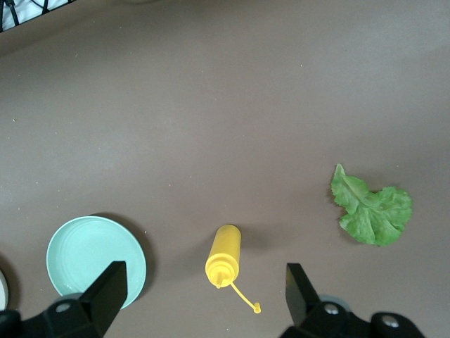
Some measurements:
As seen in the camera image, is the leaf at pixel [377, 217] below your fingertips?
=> no
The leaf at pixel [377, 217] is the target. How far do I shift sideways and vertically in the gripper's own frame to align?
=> 282 millimetres right; 62 millimetres down
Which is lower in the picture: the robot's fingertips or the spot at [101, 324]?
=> the spot at [101, 324]
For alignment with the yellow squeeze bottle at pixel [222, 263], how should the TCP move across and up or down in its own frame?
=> 7 millimetres right; 91 millimetres down
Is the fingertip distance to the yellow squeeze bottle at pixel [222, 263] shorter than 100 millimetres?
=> no
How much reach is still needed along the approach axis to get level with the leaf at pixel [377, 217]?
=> roughly 310 millimetres
